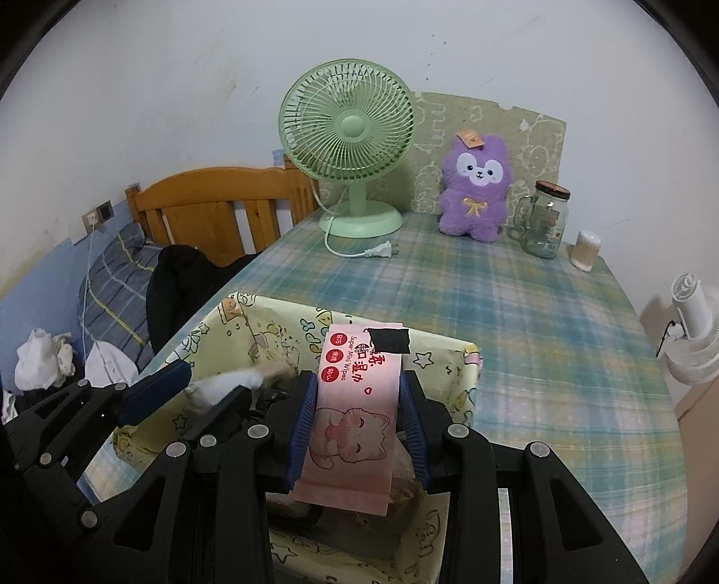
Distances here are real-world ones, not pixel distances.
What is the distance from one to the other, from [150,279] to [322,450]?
32.58 inches

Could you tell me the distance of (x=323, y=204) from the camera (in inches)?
25.97

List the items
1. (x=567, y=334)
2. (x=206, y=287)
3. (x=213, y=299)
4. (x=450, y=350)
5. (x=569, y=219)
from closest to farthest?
(x=450, y=350) → (x=567, y=334) → (x=213, y=299) → (x=569, y=219) → (x=206, y=287)

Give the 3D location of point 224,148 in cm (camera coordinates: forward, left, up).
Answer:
(62.7, 38.0, 45.9)

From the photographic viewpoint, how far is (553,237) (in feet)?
1.33

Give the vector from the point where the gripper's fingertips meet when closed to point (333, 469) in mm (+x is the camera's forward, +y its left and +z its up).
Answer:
(-27, 11, -30)

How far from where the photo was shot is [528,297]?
0.35 metres

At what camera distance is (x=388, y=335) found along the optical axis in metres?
0.14

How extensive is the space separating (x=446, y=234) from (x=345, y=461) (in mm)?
488

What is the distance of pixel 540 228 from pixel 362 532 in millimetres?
523

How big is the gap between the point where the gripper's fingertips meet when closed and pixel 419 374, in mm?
72

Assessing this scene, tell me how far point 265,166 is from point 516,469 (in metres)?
0.77

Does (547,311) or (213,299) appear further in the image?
(213,299)

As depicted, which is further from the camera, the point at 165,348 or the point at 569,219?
the point at 569,219

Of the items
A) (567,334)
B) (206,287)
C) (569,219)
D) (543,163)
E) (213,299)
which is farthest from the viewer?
(206,287)

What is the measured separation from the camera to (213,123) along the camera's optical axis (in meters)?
0.58

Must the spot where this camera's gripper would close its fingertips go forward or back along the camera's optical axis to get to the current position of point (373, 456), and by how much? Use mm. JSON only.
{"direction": "back", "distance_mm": 26}

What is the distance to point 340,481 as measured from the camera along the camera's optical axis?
0.326 feet

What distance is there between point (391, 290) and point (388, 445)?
28.4 cm

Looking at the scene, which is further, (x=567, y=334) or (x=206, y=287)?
(x=206, y=287)

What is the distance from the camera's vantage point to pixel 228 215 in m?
0.75

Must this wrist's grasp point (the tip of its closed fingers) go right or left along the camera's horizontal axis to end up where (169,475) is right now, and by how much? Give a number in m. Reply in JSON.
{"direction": "left", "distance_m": 0.052}

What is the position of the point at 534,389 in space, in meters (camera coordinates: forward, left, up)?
(0.238, -0.184, -0.083)

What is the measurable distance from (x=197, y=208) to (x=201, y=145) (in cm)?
21.7

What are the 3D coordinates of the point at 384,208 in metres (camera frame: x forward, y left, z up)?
(0.559, -0.058, 0.214)

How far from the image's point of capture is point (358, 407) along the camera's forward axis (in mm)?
114

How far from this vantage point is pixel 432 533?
0.284 ft
